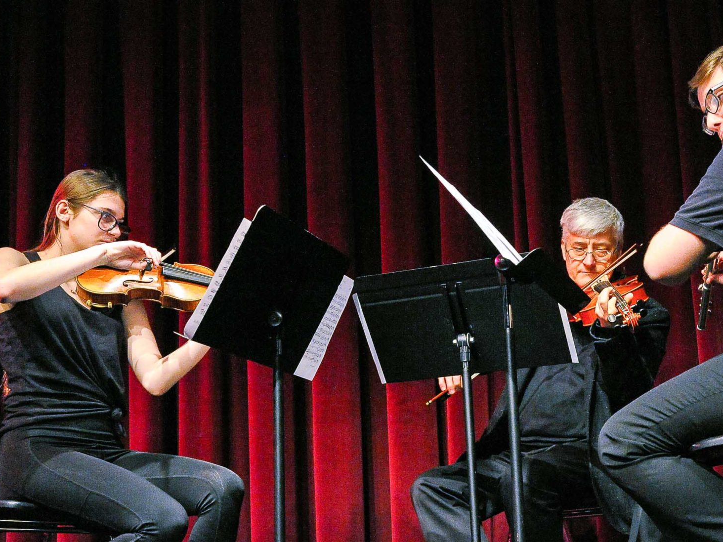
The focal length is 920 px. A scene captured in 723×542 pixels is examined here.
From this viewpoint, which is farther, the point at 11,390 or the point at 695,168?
the point at 695,168

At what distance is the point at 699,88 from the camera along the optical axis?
2.16 metres

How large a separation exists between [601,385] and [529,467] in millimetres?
318

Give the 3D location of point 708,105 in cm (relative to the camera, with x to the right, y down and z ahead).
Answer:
(83, -40, 213)

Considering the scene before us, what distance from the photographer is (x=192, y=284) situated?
2848mm

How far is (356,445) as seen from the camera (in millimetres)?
3493

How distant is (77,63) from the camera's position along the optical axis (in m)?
4.08

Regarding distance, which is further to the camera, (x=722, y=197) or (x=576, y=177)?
(x=576, y=177)

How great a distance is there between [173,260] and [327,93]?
93 centimetres

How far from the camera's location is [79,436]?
2511 millimetres

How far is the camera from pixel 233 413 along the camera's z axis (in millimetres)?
3688

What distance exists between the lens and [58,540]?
147 inches

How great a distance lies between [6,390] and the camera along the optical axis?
2.72m

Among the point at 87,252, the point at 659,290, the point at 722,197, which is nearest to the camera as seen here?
the point at 722,197

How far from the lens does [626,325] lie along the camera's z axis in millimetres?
2455

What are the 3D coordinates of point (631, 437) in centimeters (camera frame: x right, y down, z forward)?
(53, 32, 175)

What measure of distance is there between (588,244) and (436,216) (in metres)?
1.02

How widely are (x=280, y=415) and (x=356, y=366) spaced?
1.33 metres

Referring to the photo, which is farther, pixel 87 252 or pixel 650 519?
pixel 87 252

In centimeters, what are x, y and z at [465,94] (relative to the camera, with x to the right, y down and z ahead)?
(42, -71, 365)

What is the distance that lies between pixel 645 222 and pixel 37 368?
86.3 inches

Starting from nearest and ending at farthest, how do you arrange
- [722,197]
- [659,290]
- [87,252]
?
[722,197] < [87,252] < [659,290]

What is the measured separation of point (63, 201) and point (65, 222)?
0.21 feet
